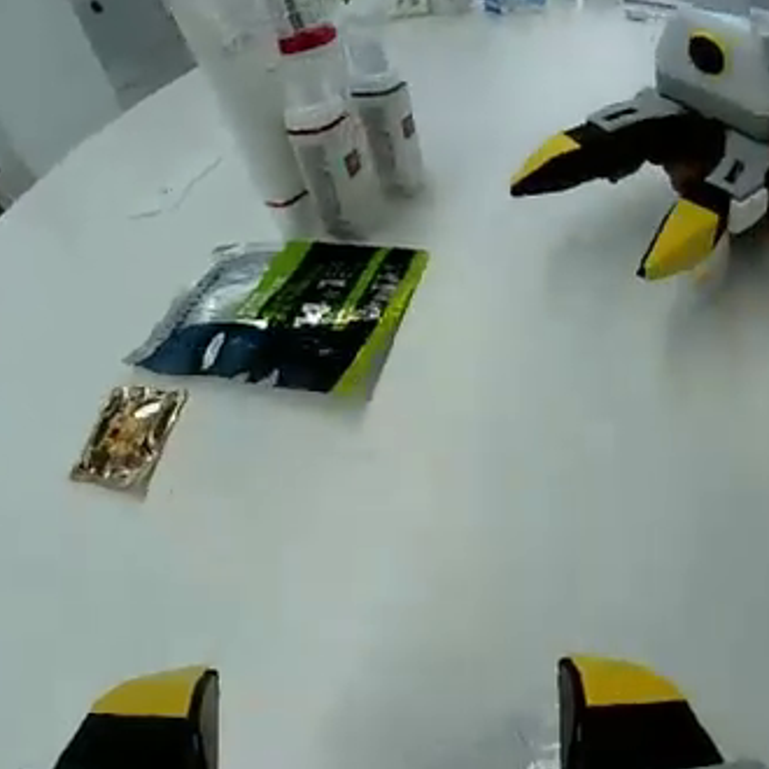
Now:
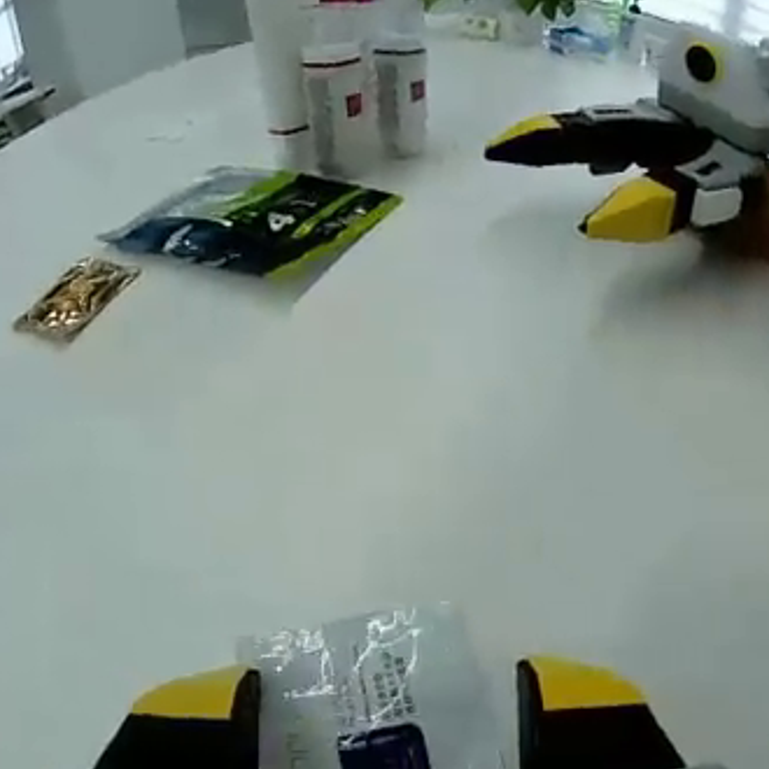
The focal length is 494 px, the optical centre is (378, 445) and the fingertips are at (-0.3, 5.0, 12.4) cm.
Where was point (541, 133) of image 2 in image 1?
[562, 157]
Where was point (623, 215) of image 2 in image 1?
[676, 251]
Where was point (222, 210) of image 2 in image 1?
[250, 308]
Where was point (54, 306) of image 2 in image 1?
[109, 450]
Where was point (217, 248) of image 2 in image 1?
[263, 359]
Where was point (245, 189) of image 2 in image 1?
[262, 273]
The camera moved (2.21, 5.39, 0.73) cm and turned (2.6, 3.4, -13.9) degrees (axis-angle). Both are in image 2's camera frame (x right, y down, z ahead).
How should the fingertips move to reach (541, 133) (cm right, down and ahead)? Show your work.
Same point in image 1: (562, 157)
Lens distortion: too large to triangulate
Depth by eye ≈ 20.5 cm
Right of the camera ≈ 8.3 cm
Down from the camera ≈ -15.9 cm
Offset = (right, down, depth) − fingertips = (8.3, -15.9, 20.5) − (-0.3, 5.0, 12.4) = (8.6, -20.9, 8.1) cm
Would closing now pinch that exact spot? no
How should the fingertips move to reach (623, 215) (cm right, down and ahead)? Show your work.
Same point in image 1: (676, 251)
Lens distortion: too large to triangulate
Depth by eye ≈ 17.0 cm
Right of the camera ≈ 10.1 cm
Down from the camera ≈ -9.5 cm
Offset = (right, down, depth) − fingertips = (10.1, -9.5, 17.0) − (-0.3, 5.0, 12.4) = (10.4, -14.5, 4.6) cm
Would closing now pinch that exact spot? no
